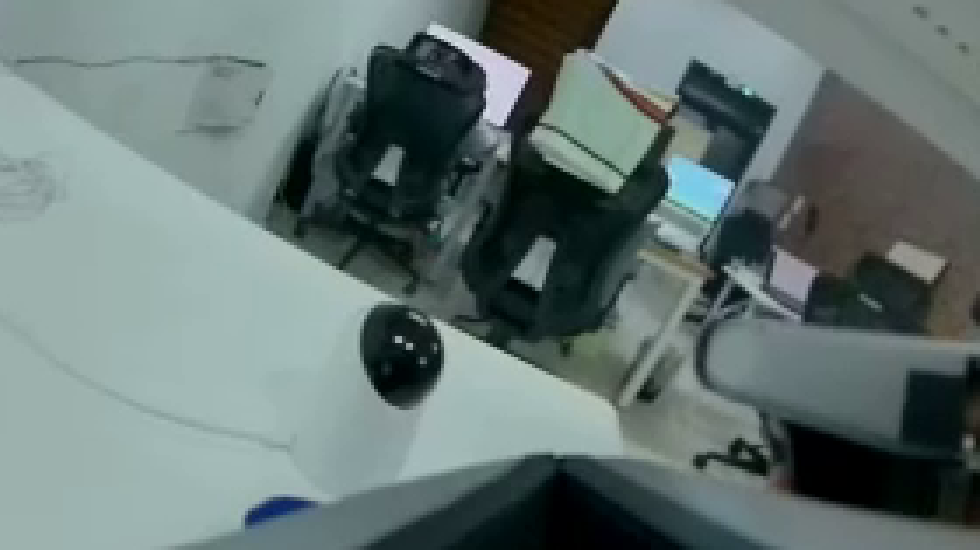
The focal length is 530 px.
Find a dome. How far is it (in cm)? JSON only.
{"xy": [404, 355], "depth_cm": 27.7}
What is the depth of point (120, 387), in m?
0.26
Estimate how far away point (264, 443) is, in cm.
28.5
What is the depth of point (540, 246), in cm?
165.2
